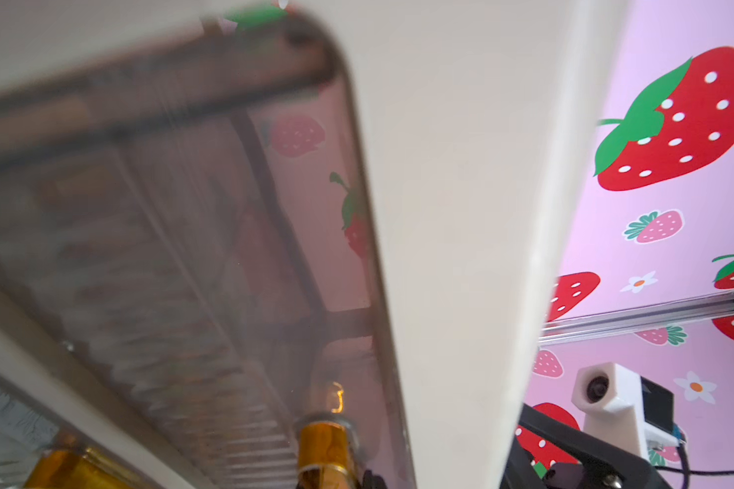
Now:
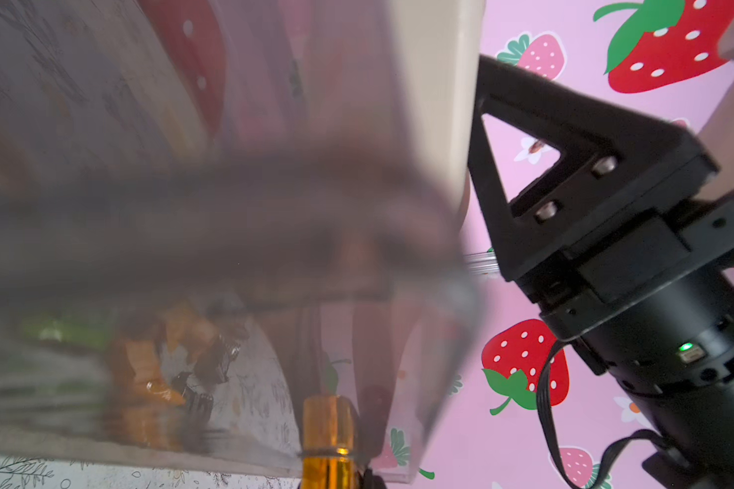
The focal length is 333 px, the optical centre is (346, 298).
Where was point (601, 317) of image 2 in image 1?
moved
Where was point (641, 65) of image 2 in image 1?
[628, 167]
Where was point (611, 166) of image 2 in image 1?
moved
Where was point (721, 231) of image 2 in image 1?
moved
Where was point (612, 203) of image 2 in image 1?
moved
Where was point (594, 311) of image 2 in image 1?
moved
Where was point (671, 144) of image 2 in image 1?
moved
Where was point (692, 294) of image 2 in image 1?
moved
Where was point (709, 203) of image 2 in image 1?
moved
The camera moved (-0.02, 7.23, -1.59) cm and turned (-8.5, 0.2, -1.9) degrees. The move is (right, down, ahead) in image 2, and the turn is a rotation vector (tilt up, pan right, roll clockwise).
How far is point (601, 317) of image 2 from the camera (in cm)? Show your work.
In image 1: it moved, so can't triangulate
Depth ~ 11.5 cm
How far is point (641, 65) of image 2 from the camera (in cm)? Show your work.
In image 1: (628, 167)
Lens distortion: small, but non-square pixels can throw off triangulation
Depth ~ 46.1 cm
